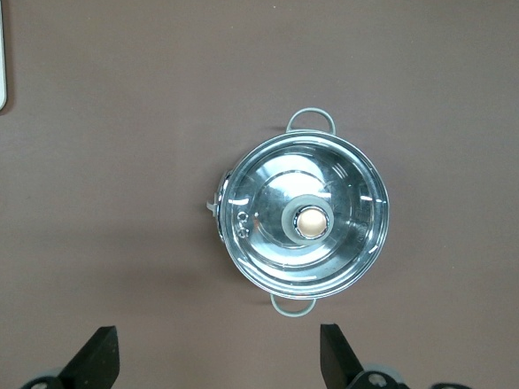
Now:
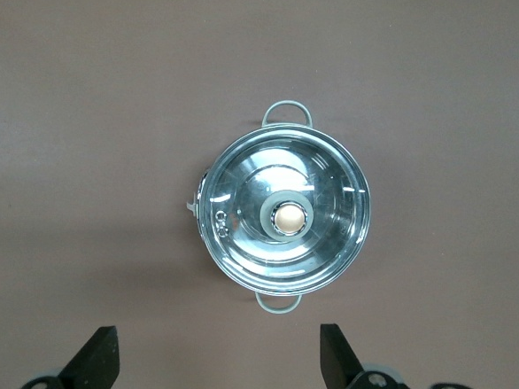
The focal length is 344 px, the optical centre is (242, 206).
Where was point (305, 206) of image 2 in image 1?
[326, 210]
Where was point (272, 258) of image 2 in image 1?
[287, 262]
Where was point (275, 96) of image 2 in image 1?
[297, 103]
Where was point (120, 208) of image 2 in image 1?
[138, 205]
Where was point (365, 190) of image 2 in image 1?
[383, 200]
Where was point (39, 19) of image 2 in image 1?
[71, 17]
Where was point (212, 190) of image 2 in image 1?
[233, 192]
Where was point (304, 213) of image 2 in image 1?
[326, 218]
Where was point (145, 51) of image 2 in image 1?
[172, 53]
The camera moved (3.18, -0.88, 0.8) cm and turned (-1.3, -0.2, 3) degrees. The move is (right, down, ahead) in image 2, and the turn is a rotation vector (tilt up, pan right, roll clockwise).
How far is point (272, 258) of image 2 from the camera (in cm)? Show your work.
Match in image 1: (287, 262)
Lens distortion: small
Without the rotation = (287, 262) rotated by (1.3, 0.2, -3) degrees = (291, 252)
Parallax in x = 291 − 272 = 19 px
Pixels from centre = 291 − 242 = 49 px
Depth = (focal length × move right − pixels from centre × move ahead) / parallax = (344 × 3.18 − 49 × 0.8) / 19 = (1093.92 − 39.2) / 19 = 1054.72 / 19 = 55.5 cm
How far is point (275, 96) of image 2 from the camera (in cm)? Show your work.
Match in image 1: (297, 103)
Lens distortion: small
Without the rotation = (297, 103) rotated by (1.3, 0.2, -3) degrees = (293, 92)
Parallax in x = 293 − 275 = 18 px
Pixels from centre = 293 − 242 = 51 px
Depth = (focal length × move right − pixels from centre × move ahead) / parallax = (344 × 3.18 − 51 × 0.8) / 18 = (1093.92 − 40.8) / 18 = 1053.12 / 18 = 58.5 cm
